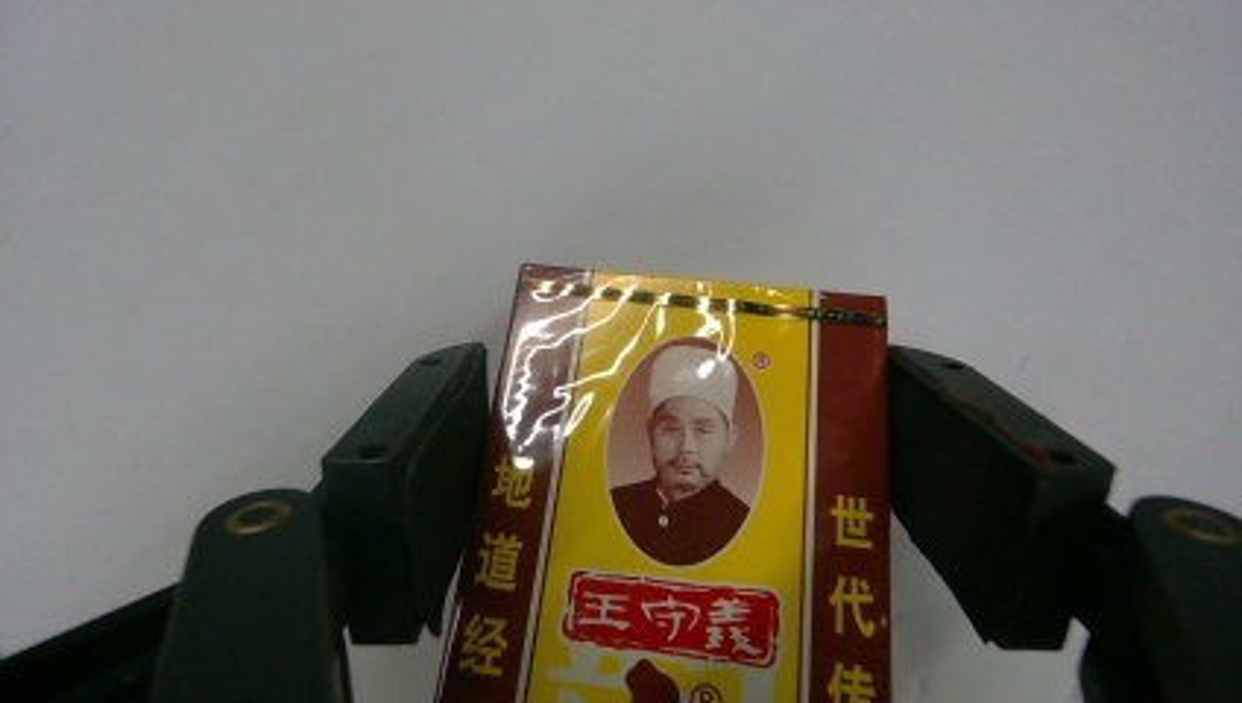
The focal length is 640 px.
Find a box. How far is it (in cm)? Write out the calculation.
Position in the image: (675, 578)
Endpoints: (481, 484), (886, 484)
Apparent size = 886 - 481 = 405 px
True size ≈ 5.1 cm
Depth = focal length · true size / apparent size = 640 · 5.1 / 405 = 8.1 cm
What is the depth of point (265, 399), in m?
0.124
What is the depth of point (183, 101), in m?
0.151
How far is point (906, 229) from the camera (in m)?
0.131
